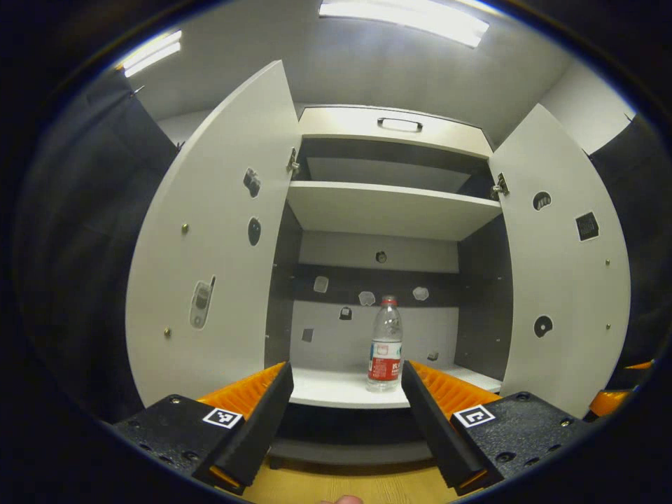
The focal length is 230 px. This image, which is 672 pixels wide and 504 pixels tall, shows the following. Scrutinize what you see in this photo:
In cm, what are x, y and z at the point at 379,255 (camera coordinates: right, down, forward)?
(12.3, 1.0, 62.0)

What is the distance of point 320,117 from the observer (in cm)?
44.8

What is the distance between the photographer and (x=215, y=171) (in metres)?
0.179

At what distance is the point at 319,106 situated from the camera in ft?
1.532

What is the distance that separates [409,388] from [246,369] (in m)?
0.228

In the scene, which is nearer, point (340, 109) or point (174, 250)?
point (174, 250)

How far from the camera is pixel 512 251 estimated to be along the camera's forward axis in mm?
345

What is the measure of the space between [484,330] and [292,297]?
497 mm

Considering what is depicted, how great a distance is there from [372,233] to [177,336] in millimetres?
556

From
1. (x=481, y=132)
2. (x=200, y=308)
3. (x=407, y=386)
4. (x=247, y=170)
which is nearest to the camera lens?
(x=407, y=386)

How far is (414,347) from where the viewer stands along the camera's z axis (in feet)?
1.779

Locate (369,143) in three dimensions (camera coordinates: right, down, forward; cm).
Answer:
(7.4, -27.9, 44.6)

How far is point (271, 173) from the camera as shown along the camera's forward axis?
0.313 m

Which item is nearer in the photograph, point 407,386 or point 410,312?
point 407,386

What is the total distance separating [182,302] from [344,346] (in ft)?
1.626

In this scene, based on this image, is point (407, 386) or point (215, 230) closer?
point (407, 386)

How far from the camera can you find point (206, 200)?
17.4 cm

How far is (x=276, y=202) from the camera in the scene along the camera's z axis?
352 mm

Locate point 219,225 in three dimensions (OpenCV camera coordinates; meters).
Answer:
(-0.116, -0.030, 0.199)

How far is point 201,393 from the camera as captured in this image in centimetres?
14.4

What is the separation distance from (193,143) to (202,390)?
25.4 cm

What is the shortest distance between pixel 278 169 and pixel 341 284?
38.2cm

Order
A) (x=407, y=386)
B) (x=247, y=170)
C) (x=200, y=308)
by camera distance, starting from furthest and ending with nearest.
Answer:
(x=247, y=170)
(x=200, y=308)
(x=407, y=386)
